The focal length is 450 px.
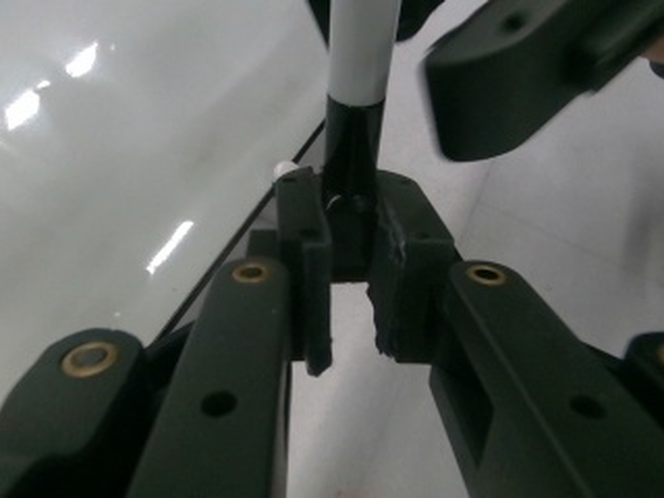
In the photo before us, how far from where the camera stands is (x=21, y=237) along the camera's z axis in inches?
7.74

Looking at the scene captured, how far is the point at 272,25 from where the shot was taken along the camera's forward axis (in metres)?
0.298

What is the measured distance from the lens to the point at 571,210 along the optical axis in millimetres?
242

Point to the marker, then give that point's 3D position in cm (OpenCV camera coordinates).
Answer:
[357,115], at (0.5, -2.8, 9.4)

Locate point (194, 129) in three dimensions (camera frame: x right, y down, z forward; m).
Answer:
(-0.076, -0.066, 0.245)

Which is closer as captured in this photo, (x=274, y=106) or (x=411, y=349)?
(x=411, y=349)

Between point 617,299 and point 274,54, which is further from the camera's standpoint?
point 274,54

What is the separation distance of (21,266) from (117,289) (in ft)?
0.144

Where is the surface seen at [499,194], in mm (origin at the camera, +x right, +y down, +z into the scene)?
(89, -29, 244)

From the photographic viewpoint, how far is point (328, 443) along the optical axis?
0.167 meters

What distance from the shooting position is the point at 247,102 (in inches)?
10.27

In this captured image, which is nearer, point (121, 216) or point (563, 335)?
point (563, 335)

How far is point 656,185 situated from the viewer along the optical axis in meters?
0.259

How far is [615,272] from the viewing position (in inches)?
8.79

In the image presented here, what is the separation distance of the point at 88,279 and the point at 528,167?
0.765ft

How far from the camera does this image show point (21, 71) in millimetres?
254

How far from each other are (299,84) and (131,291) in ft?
0.523

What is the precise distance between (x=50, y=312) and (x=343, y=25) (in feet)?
0.547
